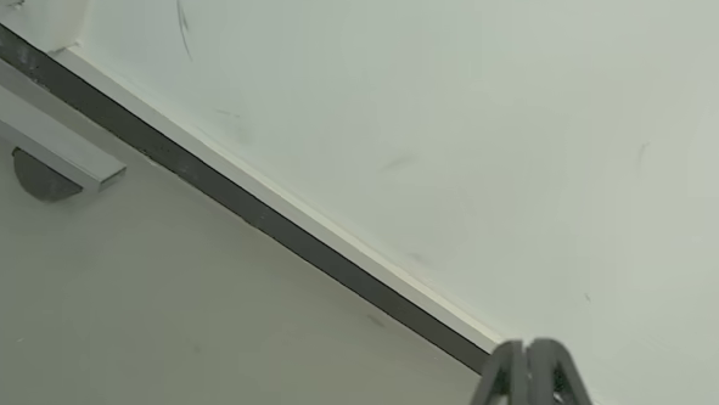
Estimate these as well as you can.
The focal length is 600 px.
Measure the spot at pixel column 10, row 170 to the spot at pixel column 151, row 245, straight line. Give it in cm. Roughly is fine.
Roughly 15 cm in a straight line.
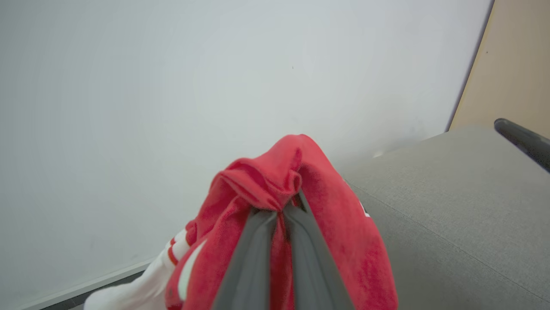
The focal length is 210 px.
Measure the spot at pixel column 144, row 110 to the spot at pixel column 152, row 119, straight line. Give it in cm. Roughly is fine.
Roughly 3 cm in a straight line.
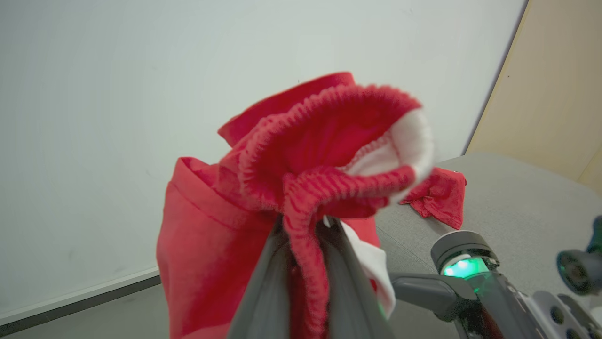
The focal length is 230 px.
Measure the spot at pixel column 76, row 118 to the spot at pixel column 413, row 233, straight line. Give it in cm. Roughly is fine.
Roughly 75 cm in a straight line.
